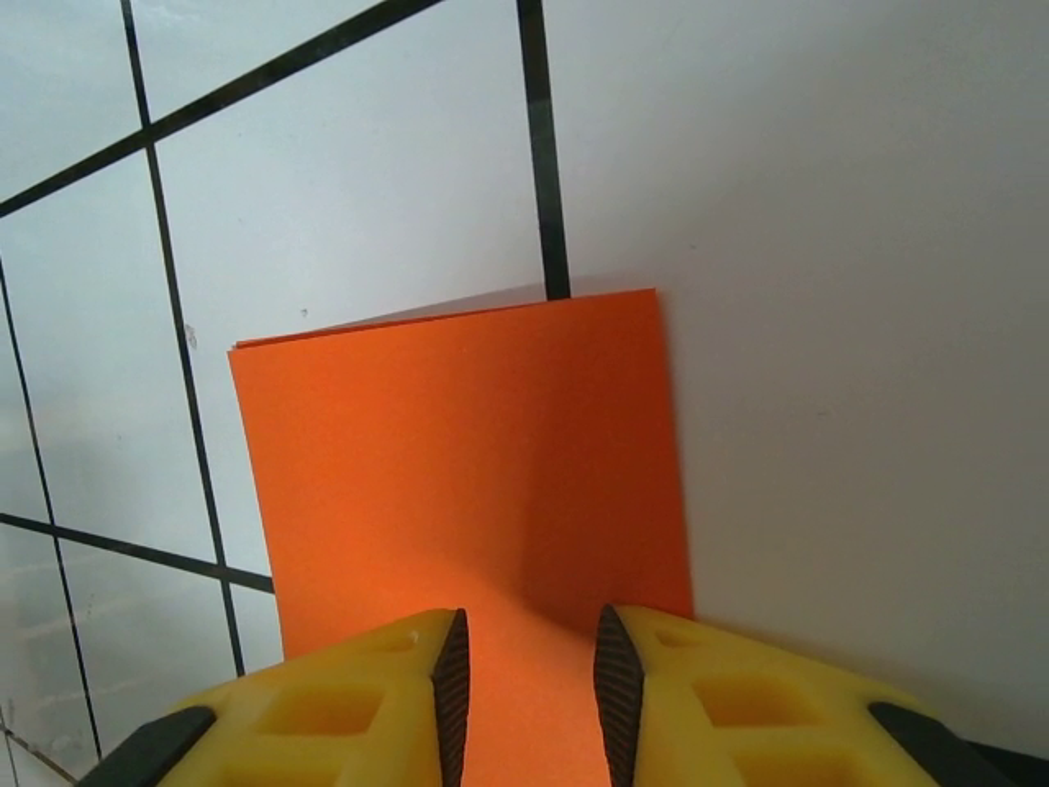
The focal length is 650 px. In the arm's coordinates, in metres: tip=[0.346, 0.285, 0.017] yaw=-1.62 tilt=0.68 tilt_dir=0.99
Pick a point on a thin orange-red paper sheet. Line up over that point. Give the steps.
Thin orange-red paper sheet: pixel (479, 459)
Where the gripper would land: (559, 623)
Offset right in the image ≈ -0.014 m
Offset up in the image ≈ 0.023 m
Image right, in the arm's axes = (cos(yaw), sin(yaw)) = (cos(-1.62), sin(-1.62)) = (-0.049, -0.999)
Image up, in the arm's axes = (-sin(yaw), cos(yaw)) = (0.999, -0.049)
Move = offset right × image right + offset up × image up = -0.014 × (-0.049, -0.999) + 0.023 × (0.999, -0.049) = (0.024, 0.013) m
Target = tip + move = (0.346, 0.285) + (0.024, 0.013) = (0.370, 0.298) m
Distance to move = √(0.024² + 0.013²) = 0.027 m
Lined up before the move (within 0.02 m)? 0.027 ≥ 0.02, so no
